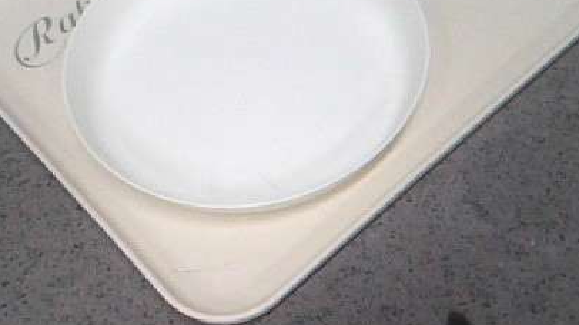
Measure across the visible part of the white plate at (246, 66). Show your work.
Physical span ≈ 18.3 cm
Edges: (64, 67), (427, 67)
Span in pixels = 427 - 64 = 363 px
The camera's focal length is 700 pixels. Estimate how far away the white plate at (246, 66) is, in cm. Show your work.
Depth = focal length · physical span / span in pixels = 700 · 18.3 / 363 = 35.3 cm
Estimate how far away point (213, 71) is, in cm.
37.0
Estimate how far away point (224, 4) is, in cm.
39.2
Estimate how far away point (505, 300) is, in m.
0.297
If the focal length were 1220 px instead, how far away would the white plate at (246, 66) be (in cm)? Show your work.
Depth = focal length · physical span / span in pixels = 1220 · 18.3 / 363 = 61.5 cm
